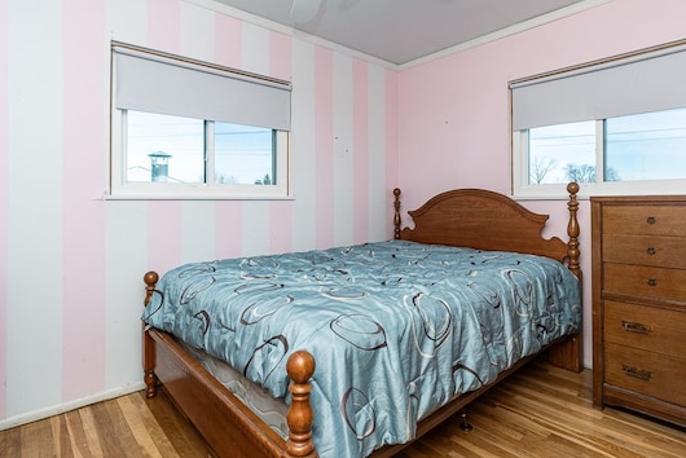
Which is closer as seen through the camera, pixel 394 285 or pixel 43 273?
pixel 394 285

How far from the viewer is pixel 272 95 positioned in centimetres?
303

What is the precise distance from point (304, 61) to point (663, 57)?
2.38 m

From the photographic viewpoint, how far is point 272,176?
318 centimetres

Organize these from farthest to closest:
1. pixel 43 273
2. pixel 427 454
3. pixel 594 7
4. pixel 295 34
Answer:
pixel 295 34, pixel 594 7, pixel 43 273, pixel 427 454

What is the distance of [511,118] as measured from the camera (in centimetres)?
307

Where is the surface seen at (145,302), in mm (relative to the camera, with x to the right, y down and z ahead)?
(-1116, 415, 2384)

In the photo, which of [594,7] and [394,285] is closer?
[394,285]

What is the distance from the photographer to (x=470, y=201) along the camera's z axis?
325cm

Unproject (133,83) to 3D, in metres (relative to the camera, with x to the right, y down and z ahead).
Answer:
(-1.22, -0.85, 2.45)

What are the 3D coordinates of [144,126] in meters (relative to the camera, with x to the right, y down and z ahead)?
(-1.24, -0.65, 2.62)

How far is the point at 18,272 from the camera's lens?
214 centimetres

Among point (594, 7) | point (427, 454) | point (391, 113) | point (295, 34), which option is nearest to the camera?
point (427, 454)

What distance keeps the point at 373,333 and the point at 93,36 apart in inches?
88.9

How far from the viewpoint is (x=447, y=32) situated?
3.15 meters

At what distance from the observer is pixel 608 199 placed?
2071mm

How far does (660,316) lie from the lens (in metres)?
1.92

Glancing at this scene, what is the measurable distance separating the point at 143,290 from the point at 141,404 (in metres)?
0.63

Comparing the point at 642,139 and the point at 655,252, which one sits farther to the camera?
the point at 642,139

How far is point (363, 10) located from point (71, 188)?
6.95ft

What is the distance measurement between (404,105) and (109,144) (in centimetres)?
254

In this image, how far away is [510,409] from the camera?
2.16m

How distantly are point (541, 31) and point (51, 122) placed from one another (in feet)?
10.3
